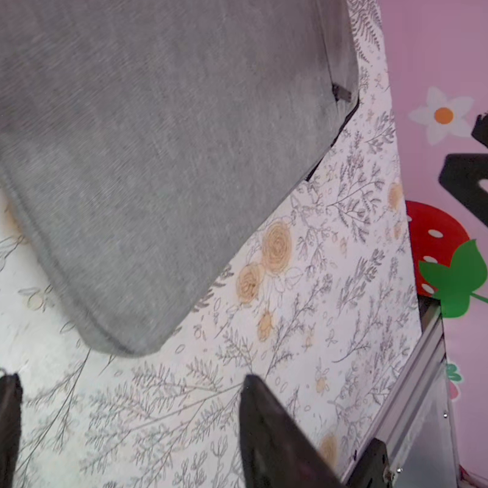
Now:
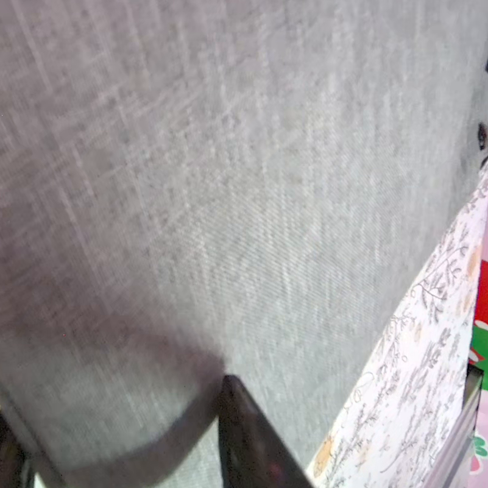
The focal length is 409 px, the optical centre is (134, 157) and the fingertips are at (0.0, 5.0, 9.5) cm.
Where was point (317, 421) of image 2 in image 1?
[206, 256]
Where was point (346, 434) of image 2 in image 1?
[285, 314]
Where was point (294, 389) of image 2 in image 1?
[180, 223]
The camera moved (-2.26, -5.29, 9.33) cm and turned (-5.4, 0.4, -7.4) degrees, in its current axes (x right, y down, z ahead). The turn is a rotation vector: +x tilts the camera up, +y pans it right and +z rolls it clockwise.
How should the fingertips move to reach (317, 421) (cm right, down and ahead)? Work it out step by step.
Same point in image 1: (206, 256)
Lens distortion: small
Without the rotation = (206, 256) rotated by (5.4, -0.4, 7.4) degrees = (191, 224)
Shift in y = 224 - 421 = -197 px
Pixels from centre = 224 - 157 = 67 px
Depth = (focal length × move down - pixels from centre × move ahead) / shift = (409 × (-5.29) - 67 × 9.33) / (-197) = (-2163.61 - 625.11) / (-197) = -2788.72 / (-197) = 14.2 cm
Right of the camera ≈ 6.3 cm
Down from the camera ≈ 8.6 cm
From the fingertips = (right, down, depth) - fingertips = (6.3, 8.6, 14.2) - (0.0, 5.0, 9.5) = (6.3, 3.6, 4.7) cm
Would the fingertips close on that exact spot? no
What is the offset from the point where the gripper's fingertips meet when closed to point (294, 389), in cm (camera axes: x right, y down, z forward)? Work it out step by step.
Same point in image 1: (180, 223)
Lens distortion: small
Without the rotation = (180, 223) rotated by (5.4, -0.4, 7.4) degrees = (170, 189)
Shift in y = 189 - 389 = -200 px
Pixels from centre = 189 - 157 = 32 px
Depth = (focal length × move down - pixels from centre × move ahead) / shift = (409 × (-5.29) - 32 × 9.33) / (-200) = (-2163.61 - 298.56) / (-200) = -2462.17 / (-200) = 12.3 cm
Right of the camera ≈ 4.8 cm
Down from the camera ≈ 6.5 cm
From the fingertips = (right, down, depth) - fingertips = (4.8, 6.5, 12.3) - (0.0, 5.0, 9.5) = (4.8, 1.5, 2.8) cm
Would the fingertips close on that exact spot? no
